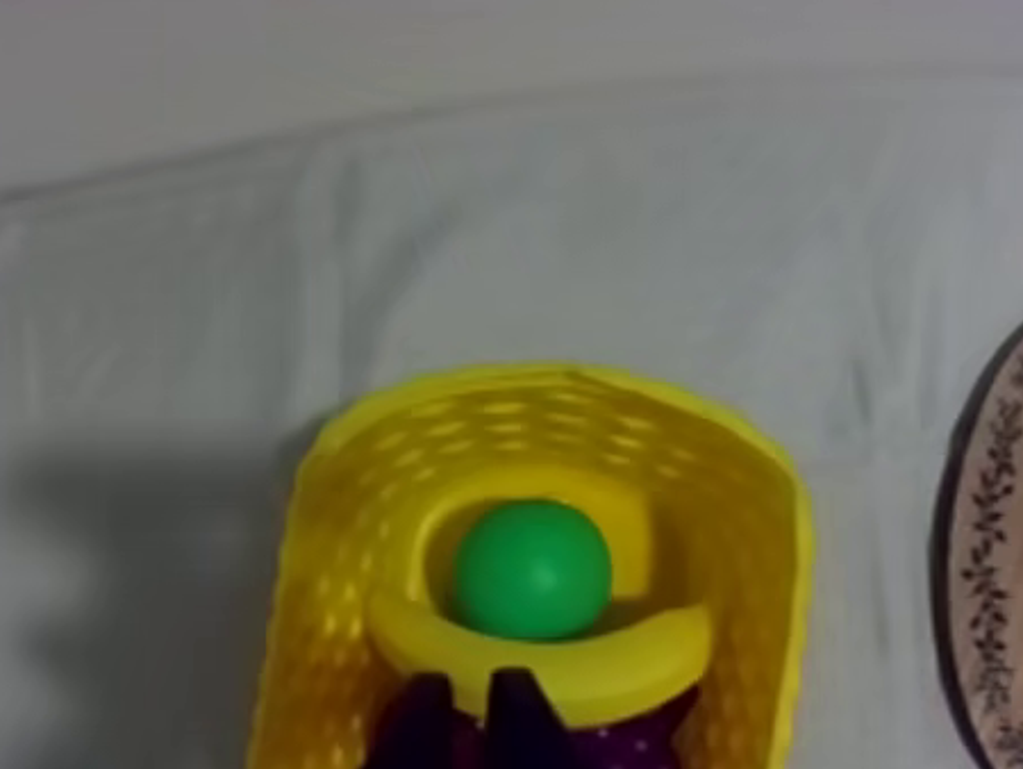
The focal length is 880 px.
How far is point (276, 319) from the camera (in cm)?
44.9
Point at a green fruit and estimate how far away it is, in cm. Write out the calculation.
Position in the image: (530, 567)
Edge pixels: (455, 571), (610, 571)
Size in pixels = 610 - 455 = 155 px
Real size ≈ 6.4 cm
Distance = focal length × real size / size in pixels = 880 × 6.4 / 155 = 36.3 cm
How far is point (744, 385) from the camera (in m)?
0.401
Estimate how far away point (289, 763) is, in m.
0.303
